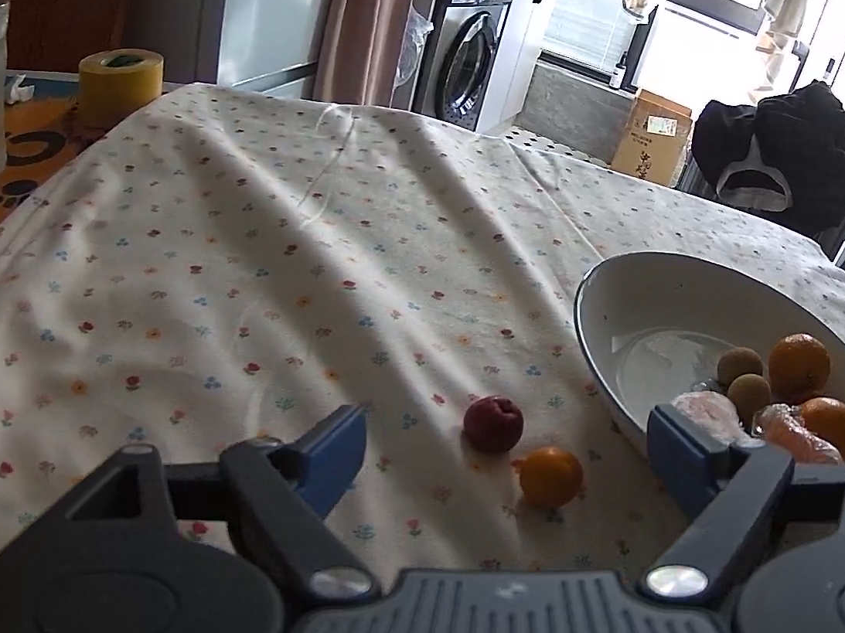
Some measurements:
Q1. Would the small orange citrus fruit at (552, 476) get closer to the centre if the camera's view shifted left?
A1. No

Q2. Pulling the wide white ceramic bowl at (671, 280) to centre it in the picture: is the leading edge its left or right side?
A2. Left

